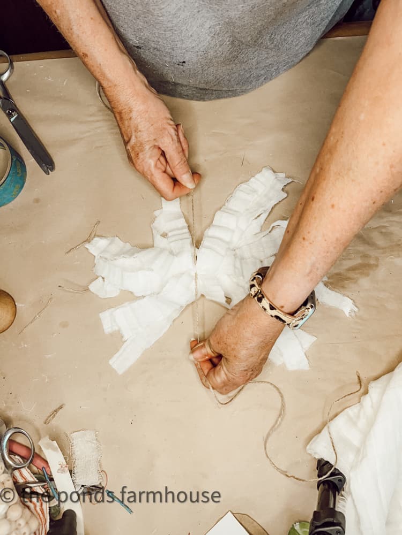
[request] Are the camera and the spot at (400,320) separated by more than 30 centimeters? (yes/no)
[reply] yes
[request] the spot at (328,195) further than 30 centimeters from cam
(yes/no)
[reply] yes
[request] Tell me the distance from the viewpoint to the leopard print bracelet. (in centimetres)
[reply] 60.9
